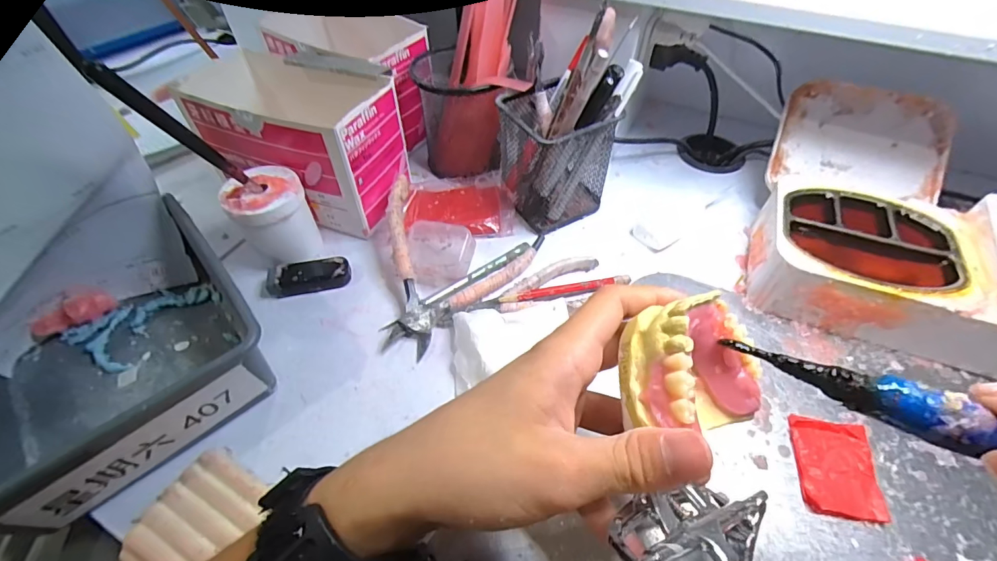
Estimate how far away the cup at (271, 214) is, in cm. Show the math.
Opposite edges: (250, 167), (288, 264)
Actual size ≈ 8.0 cm
Apparent size = √((288 - 250)² + (264 - 167)²) = 104 px
Focal length ≈ 440 px
Distance = focal length × actual size / apparent size = 440 × 8.0 / 104 = 33.8 cm
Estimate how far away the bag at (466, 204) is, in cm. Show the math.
Opposite edges: (405, 208), (513, 208)
Actual size ≈ 9.9 cm
Apparent size = 513 - 405 = 108 px
Distance = focal length × actual size / apparent size = 440 × 9.9 / 108 = 40.3 cm
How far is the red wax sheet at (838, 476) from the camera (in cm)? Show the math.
Opposite edges: (789, 415), (889, 522)
Actual size ≈ 8.4 cm
Apparent size = √((889 - 789)² + (522 - 415)²) = 146 px
Distance = focal length × actual size / apparent size = 440 × 8.4 / 146 = 25.3 cm
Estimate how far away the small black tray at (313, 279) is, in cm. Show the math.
Opposite edges: (264, 285), (351, 270)
Actual size ≈ 6.9 cm
Apparent size = √((351 - 264)² + (285 - 270)²) = 88 px
Distance = focal length × actual size / apparent size = 440 × 6.9 / 88 = 34.5 cm
